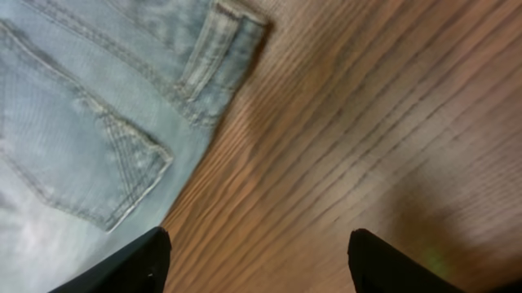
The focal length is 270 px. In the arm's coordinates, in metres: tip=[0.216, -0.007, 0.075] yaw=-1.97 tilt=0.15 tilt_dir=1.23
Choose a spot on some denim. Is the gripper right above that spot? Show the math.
Denim: pixel (124, 68)
Where the gripper would land: (278, 143)
Offset right in the picture ≈ -0.100 m
Offset up in the picture ≈ 0.045 m
Picture right, in the arm's axes = (cos(yaw), sin(yaw)) = (cos(-1.97), sin(-1.97)) = (-0.389, -0.921)
Picture up, in the arm's axes = (-sin(yaw), cos(yaw)) = (0.921, -0.389)
Move = offset right × picture right + offset up × picture up = -0.100 × (-0.389, -0.921) + 0.045 × (0.921, -0.389) = (0.080, 0.075) m
New position = tip + move = (0.216, -0.007) + (0.080, 0.075) = (0.296, 0.068) m
Distance to move = √(0.080² + 0.075²) = 0.110 m
Lined up (within 0.02 m)? 0.110 ≥ 0.02, so no
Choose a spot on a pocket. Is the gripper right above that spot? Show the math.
Pocket: pixel (91, 163)
Where the gripper would land: (278, 143)
Offset right in the picture ≈ -0.145 m
Offset up in the picture ≈ -0.029 m
Picture right, in the arm's axes = (cos(yaw), sin(yaw)) = (cos(-1.97), sin(-1.97)) = (-0.389, -0.921)
Picture up, in the arm's axes = (-sin(yaw), cos(yaw)) = (0.921, -0.389)
Move = offset right × picture right + offset up × picture up = -0.145 × (-0.389, -0.921) + (-0.029) × (0.921, -0.389) = (0.030, 0.145) m
New position = tip + move = (0.216, -0.007) + (0.030, 0.145) = (0.246, 0.138) m
Distance to move = √(0.030² + 0.145²) = 0.148 m
Lined up (within 0.02 m)? 0.148 ≥ 0.02, so no
